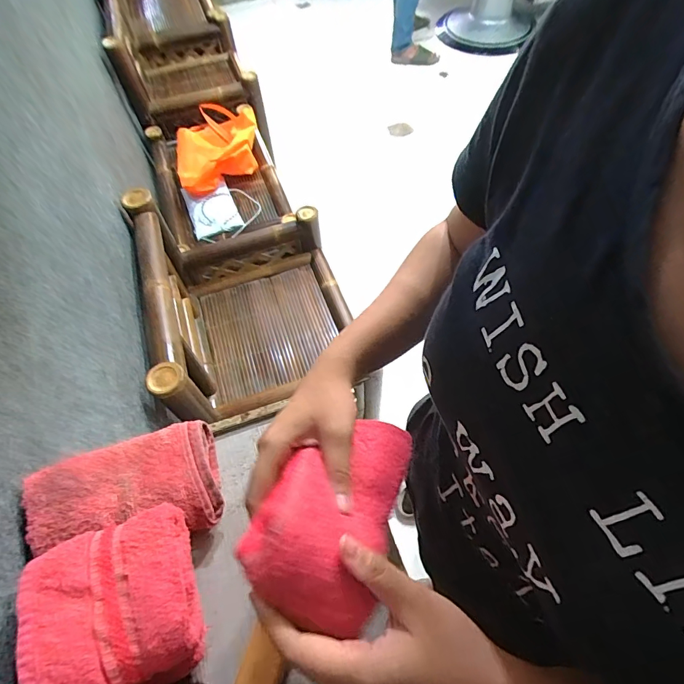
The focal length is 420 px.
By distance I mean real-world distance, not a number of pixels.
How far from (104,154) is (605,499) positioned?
1250 mm

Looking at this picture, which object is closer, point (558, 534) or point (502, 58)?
point (558, 534)

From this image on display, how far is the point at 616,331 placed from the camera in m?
0.167

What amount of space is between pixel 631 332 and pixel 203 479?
38.8 cm

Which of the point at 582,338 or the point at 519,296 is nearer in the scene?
the point at 582,338

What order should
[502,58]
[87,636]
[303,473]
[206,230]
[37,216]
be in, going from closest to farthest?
[303,473] → [87,636] → [37,216] → [206,230] → [502,58]

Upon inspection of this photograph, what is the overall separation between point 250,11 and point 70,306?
2201mm

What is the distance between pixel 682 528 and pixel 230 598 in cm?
39.6

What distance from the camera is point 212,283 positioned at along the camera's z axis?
4.207ft

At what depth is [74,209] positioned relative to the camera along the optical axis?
76.8 centimetres

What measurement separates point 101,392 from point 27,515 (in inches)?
11.23

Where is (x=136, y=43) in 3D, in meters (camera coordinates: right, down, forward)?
(-0.743, -1.082, 1.524)

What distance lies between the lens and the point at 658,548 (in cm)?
16.5

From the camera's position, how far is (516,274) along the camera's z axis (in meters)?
0.217

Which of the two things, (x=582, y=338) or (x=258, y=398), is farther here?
(x=258, y=398)

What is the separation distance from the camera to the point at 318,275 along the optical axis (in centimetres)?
130.3

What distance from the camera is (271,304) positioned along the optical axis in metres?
1.289

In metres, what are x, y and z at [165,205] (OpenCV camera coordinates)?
(-0.565, -0.438, 1.348)

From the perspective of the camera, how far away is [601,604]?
185mm

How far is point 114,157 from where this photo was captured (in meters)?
1.108

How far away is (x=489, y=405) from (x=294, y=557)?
0.453 feet

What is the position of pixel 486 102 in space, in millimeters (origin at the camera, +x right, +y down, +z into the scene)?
(817, -1357, 2383)

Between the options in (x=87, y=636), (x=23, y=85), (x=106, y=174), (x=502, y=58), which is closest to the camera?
(x=87, y=636)
